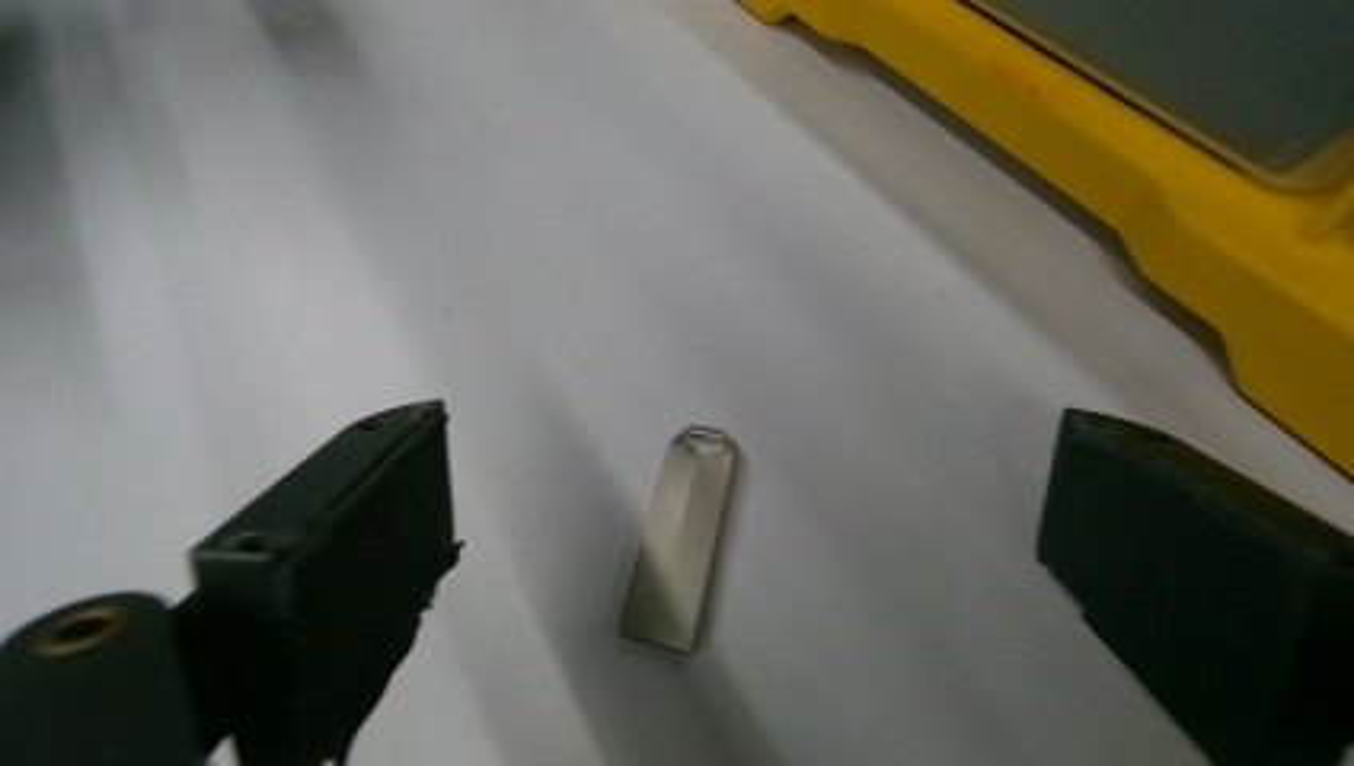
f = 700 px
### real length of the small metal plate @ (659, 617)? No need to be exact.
39 mm.

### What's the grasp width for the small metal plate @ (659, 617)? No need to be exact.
13 mm.

